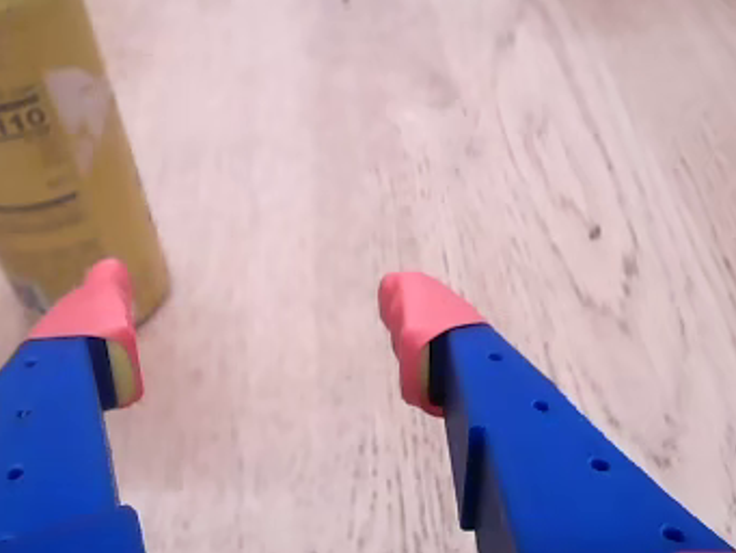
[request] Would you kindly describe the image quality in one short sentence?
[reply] The image is brightly lit but somewhat soft and blurry.
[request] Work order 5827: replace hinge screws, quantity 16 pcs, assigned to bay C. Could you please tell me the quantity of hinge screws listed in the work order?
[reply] 16 pcs
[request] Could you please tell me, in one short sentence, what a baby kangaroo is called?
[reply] A baby kangaroo is called a joey.
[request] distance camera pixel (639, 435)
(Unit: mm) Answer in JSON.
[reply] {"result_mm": 223}
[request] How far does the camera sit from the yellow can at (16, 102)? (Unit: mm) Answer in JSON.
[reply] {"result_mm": 183}
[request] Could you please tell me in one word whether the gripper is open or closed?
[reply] Open
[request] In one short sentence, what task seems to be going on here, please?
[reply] The gripper may be getting ready to pick something up, though it isn't holding anything yet.
